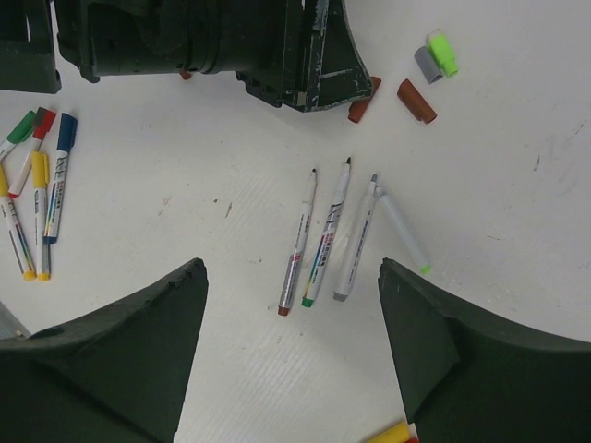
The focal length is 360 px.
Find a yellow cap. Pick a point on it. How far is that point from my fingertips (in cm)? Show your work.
Where the fingertips would meet: at (293, 266), depth ~ 14.9 cm
Yellow cap: at (40, 161), depth ~ 38.8 cm
Ahead = object depth - fingertip depth = 38.8 - 14.9 = 23.9 cm
Right of the fingertips ~ -27.9 cm
Down from the fingertips ~ -8.6 cm
Total distance = sqrt(ahead**2 + right**2 + down**2) = sqrt(23.9**2 + (-27.9)**2 + (-8.6)**2) = 37.7 cm
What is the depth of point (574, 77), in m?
0.286
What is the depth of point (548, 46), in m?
0.293
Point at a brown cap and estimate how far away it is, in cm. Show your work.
Location: (413, 101)
Opposite edges: (401, 85), (431, 121)
Span in pixels = sqrt((431 - 401)**2 + (121 - 85)**2) = 47 px
True span ~ 4.1 cm
Distance from the camera = focal length * true span / span in pixels = 360 * 4.1 / 47 = 31.4 cm
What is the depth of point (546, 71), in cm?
29.1
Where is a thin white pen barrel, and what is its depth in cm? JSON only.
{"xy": [6, 207], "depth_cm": 39.2}
